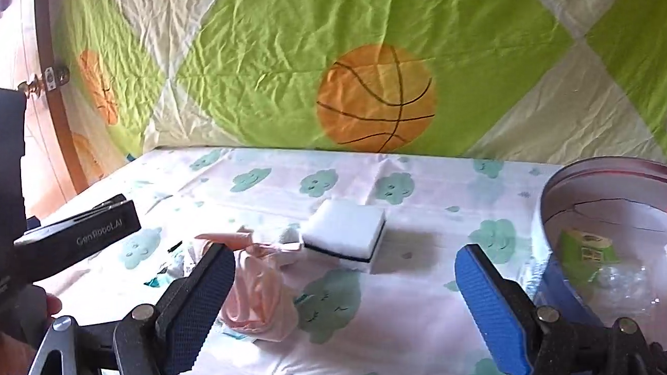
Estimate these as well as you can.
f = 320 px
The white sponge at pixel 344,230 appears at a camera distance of 24 centimetres.
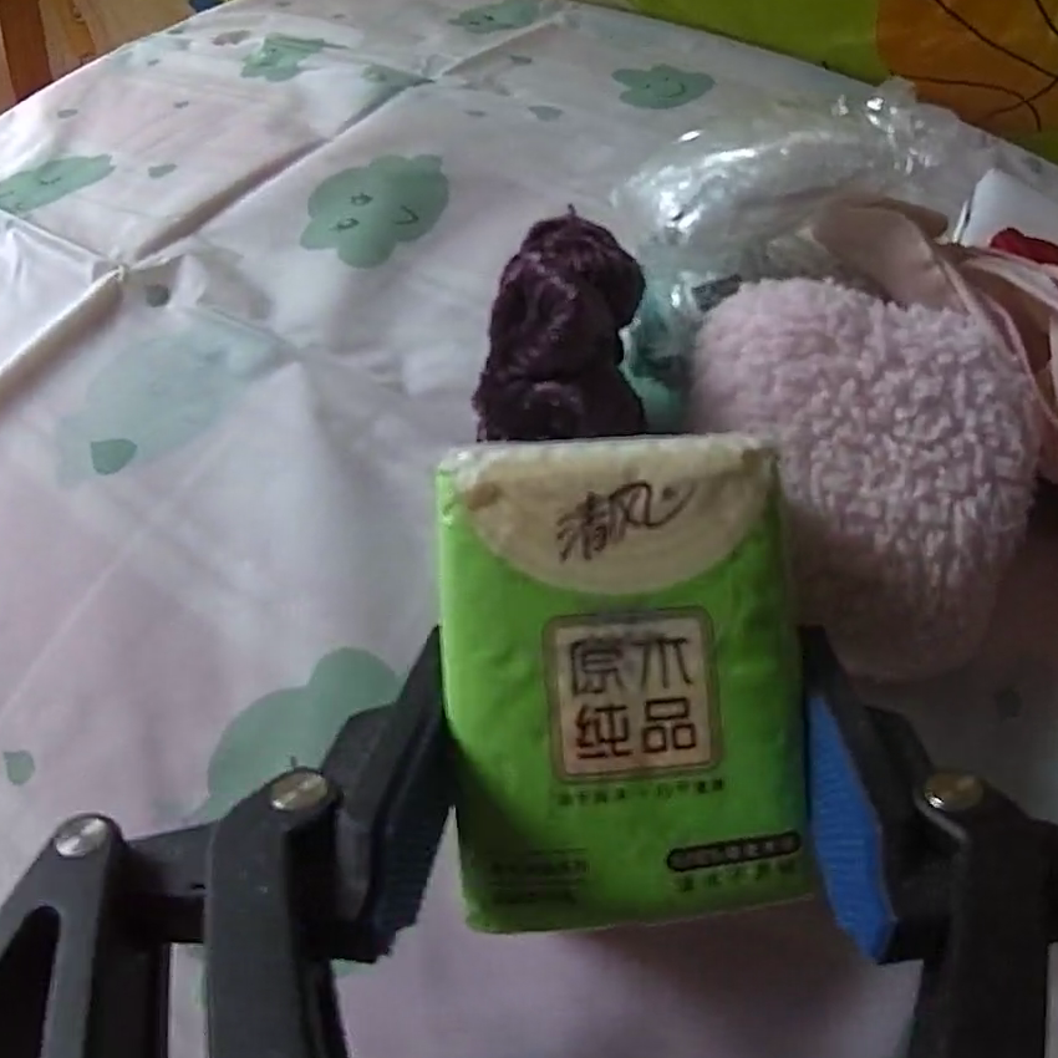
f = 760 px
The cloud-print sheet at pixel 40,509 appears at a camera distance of 13 centimetres.
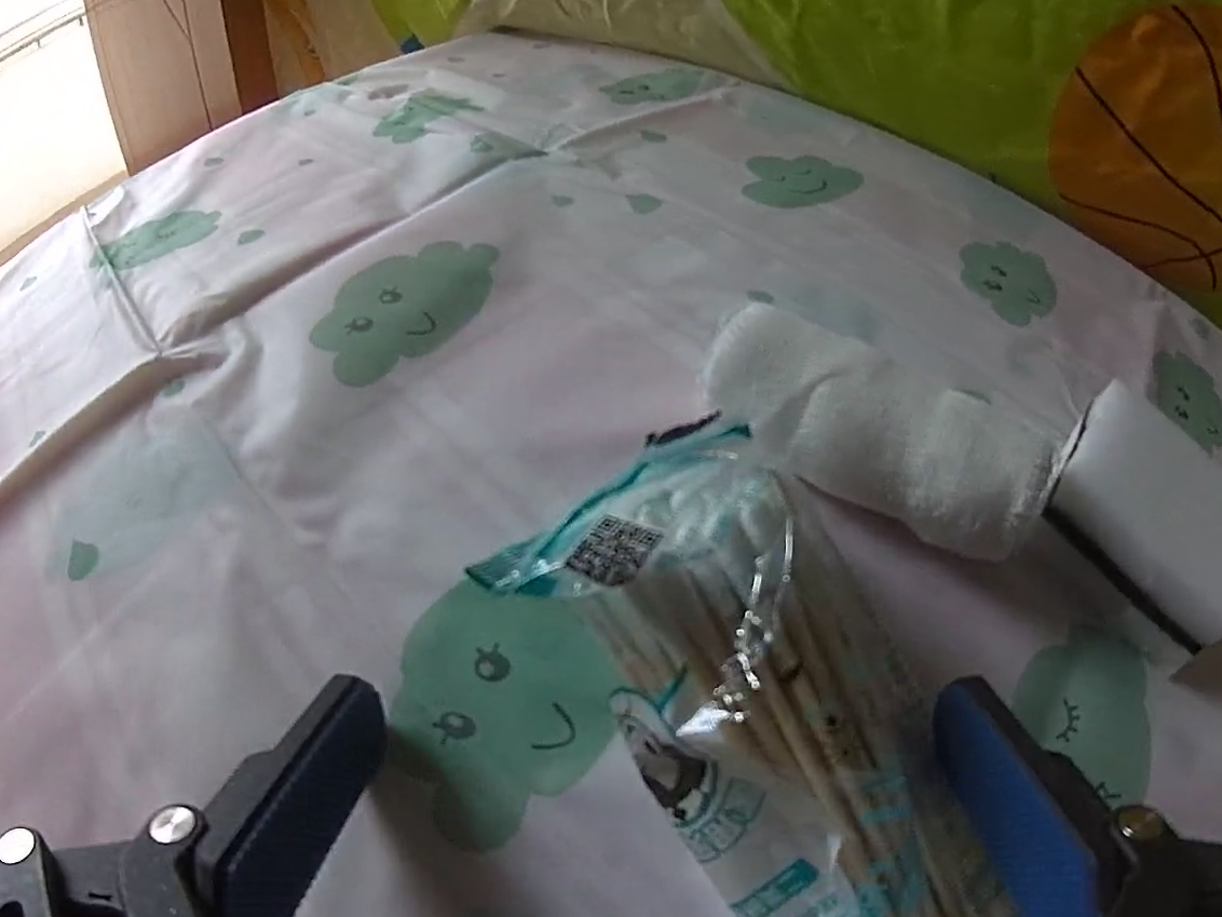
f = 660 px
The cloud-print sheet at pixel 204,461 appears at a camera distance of 14 centimetres.
